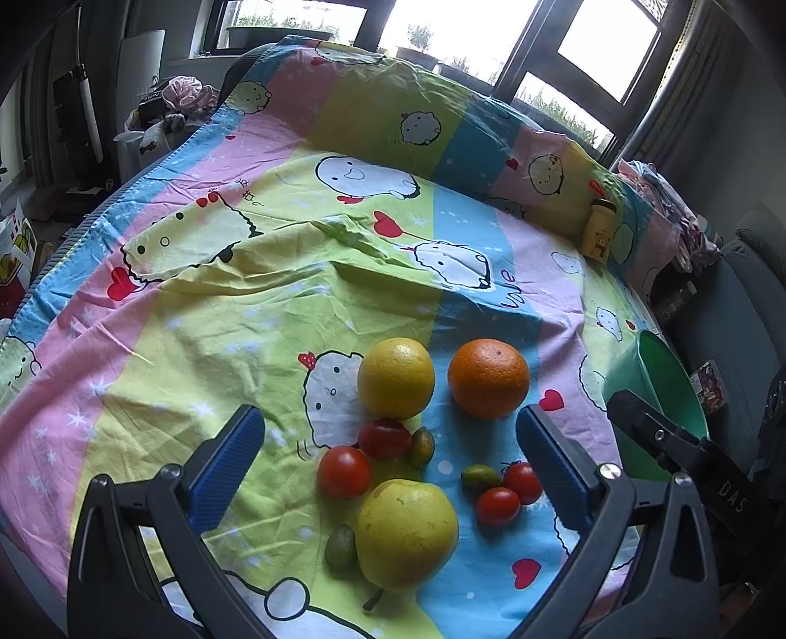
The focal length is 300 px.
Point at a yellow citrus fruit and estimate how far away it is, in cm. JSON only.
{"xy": [397, 369], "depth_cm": 17.8}
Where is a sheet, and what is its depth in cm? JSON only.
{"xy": [315, 225], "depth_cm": 28.0}
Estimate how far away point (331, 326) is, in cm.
21.2
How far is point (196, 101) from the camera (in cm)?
38.3
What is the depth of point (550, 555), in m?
0.152
